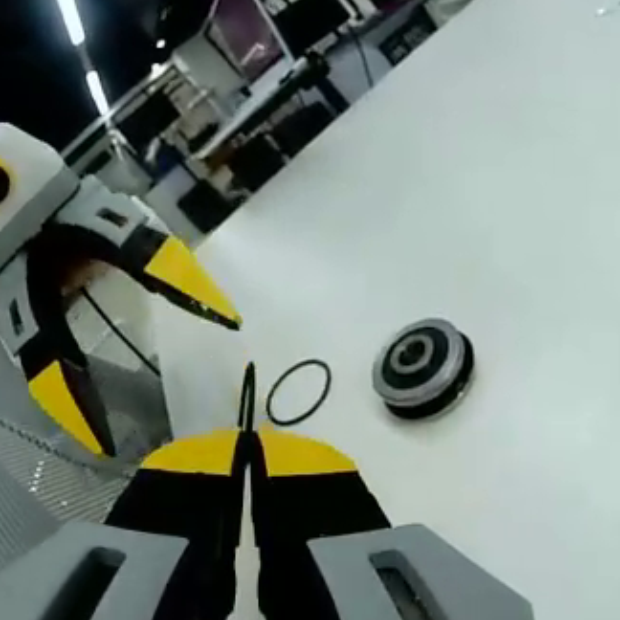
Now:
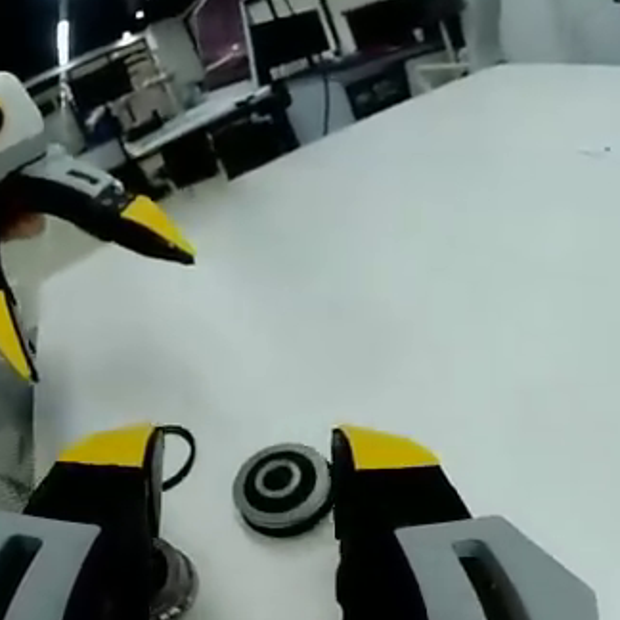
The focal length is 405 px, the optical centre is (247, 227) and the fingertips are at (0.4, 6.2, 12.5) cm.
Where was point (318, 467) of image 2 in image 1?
[450, 336]
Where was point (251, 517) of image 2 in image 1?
[394, 400]
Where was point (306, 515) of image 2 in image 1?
[446, 379]
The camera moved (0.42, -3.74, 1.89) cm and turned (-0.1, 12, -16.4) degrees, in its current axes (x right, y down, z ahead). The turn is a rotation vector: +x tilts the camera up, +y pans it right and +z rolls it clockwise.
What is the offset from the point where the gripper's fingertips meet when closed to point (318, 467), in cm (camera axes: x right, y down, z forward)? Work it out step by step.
Same point in image 1: (450, 336)
Lens distortion: too large to triangulate
Estimated depth ≈ 14.2 cm
Right of the camera ≈ 2.9 cm
Down from the camera ≈ 9.7 cm
From the fingertips = (right, down, depth) − fingertips = (2.9, 9.7, 14.2) − (0.4, 6.2, 12.5) = (2.5, 3.5, 1.7) cm
Would the fingertips close on that exact spot? no
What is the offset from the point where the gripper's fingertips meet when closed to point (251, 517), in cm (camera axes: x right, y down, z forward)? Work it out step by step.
Same point in image 1: (394, 400)
Lens distortion: too large to triangulate
Estimated depth ≈ 13.2 cm
Right of the camera ≈ 0.2 cm
Down from the camera ≈ 11.6 cm
From the fingertips = (right, down, depth) − fingertips = (0.2, 11.6, 13.2) − (0.4, 6.2, 12.5) = (-0.2, 5.4, 0.7) cm
Would the fingertips close on that exact spot? no
